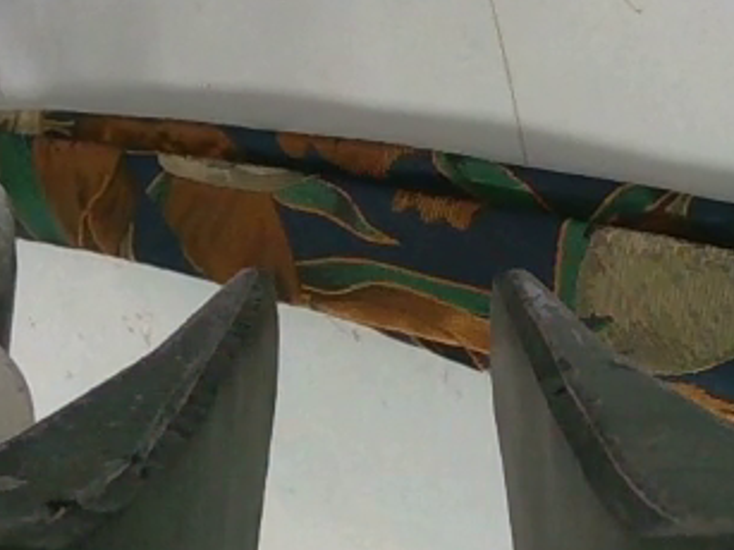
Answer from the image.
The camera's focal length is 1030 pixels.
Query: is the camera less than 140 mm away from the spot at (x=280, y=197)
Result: nope
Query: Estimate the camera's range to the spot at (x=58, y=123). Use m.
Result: about 0.277 m
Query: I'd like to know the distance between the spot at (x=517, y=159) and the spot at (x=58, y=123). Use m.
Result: about 0.136 m
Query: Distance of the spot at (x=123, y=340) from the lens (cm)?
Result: about 30.0 cm
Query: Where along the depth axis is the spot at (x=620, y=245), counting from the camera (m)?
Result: about 0.188 m
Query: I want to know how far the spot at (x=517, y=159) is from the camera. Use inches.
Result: about 8.1 in
